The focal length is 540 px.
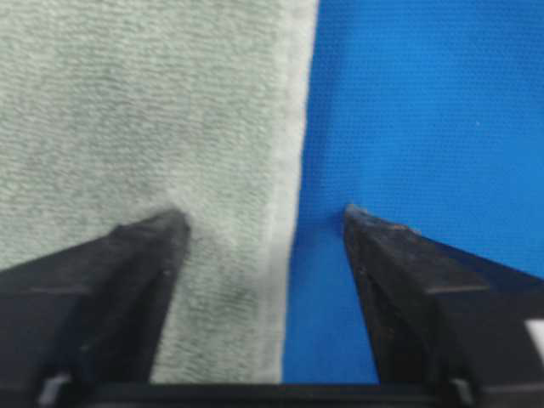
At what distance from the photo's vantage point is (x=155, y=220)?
0.469ft

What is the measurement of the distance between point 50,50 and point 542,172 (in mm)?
144

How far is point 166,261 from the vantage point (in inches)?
5.52

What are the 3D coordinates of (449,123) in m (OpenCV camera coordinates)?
(0.054, -0.022, 0.156)

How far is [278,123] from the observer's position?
0.15 metres

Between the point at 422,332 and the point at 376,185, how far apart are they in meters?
0.07

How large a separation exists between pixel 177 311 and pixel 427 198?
8.4 centimetres

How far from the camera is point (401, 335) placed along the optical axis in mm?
125

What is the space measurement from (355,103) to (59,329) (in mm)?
105

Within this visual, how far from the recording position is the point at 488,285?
0.312ft

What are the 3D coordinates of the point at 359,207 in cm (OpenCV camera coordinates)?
(2.8, 0.2, 15.7)

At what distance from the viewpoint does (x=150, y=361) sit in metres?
0.13

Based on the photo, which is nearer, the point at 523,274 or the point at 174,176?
the point at 523,274

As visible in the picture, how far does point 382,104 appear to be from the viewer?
0.16 metres

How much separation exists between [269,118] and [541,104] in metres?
0.08

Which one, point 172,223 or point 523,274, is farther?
point 172,223

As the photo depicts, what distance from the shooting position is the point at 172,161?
0.15 m

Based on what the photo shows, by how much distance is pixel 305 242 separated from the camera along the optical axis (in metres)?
0.17

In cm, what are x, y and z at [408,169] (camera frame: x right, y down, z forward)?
(4.3, -0.9, 16.0)

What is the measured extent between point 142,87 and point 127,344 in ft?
0.23

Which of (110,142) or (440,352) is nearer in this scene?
(440,352)
